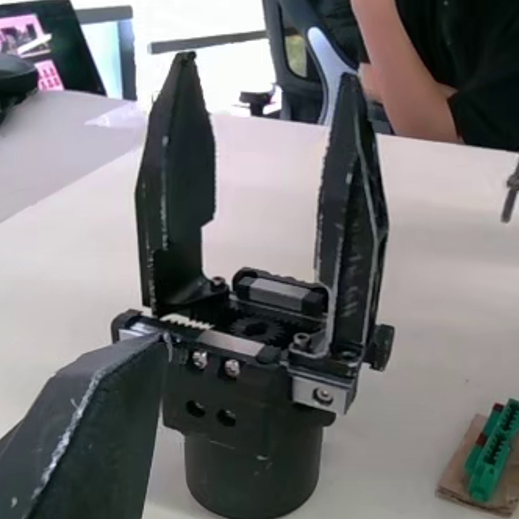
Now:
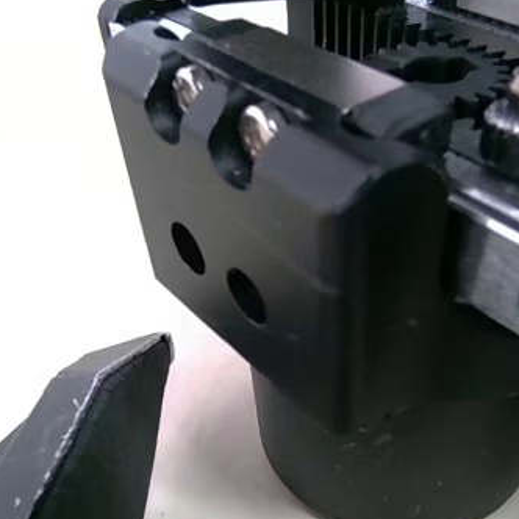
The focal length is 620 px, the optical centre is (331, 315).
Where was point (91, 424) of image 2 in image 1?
on the gripper
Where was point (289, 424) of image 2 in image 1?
[207, 467]
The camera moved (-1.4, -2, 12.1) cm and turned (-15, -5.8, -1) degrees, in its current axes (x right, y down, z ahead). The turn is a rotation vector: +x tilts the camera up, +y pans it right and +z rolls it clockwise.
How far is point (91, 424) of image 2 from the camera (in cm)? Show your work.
Same point in image 1: it moves with the camera, so can't triangulate
Depth ≈ 6.8 cm
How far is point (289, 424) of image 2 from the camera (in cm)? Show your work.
Same point in image 1: (207, 467)
Lens distortion: small
Without the rotation = (207, 467) rotated by (15, 5.8, 1) degrees = (273, 299)
Disparity in y = 299 - 424 = -125 px
Pixels from centre = 299 - 315 = -16 px
Depth = (focal length · move down - pixels from centre · move ahead) / disparity = (620 · (-2) - (-16) · 12.1) / (-125) = (-1240 - (-193.6)) / (-125) = -1046.4 / (-125) = 8.4 cm
